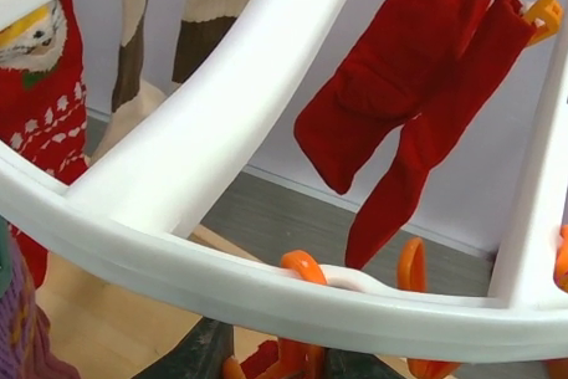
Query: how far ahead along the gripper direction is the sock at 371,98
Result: 0.26 m
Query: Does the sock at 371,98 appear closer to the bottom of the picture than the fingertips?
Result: no
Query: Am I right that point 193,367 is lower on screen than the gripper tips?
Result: yes
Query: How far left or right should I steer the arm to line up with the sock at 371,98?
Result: right 0.07 m
